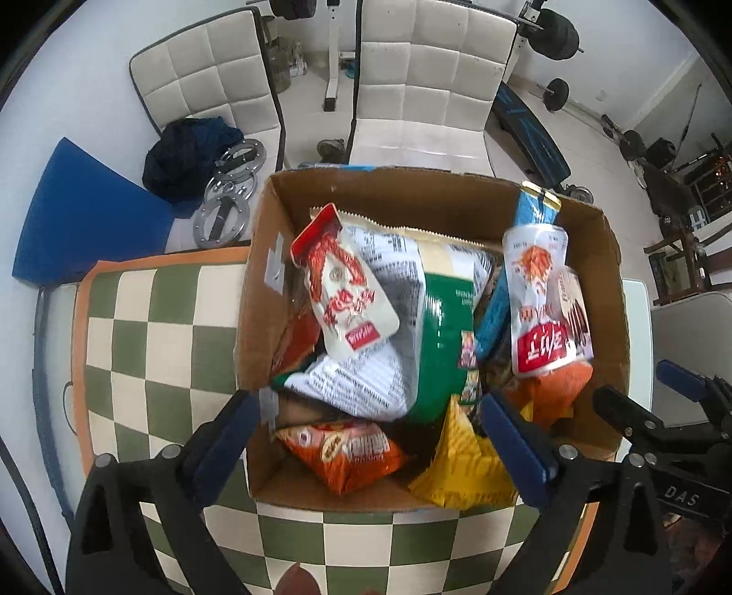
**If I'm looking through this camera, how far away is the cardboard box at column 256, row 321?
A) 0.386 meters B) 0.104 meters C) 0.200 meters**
C)

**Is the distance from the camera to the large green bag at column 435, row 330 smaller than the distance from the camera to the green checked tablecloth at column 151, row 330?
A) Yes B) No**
A)

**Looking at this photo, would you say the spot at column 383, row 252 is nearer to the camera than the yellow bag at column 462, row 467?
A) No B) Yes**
A)

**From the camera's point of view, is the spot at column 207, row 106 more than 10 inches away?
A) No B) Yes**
B)

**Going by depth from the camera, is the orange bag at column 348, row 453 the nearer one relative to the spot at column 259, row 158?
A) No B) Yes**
B)

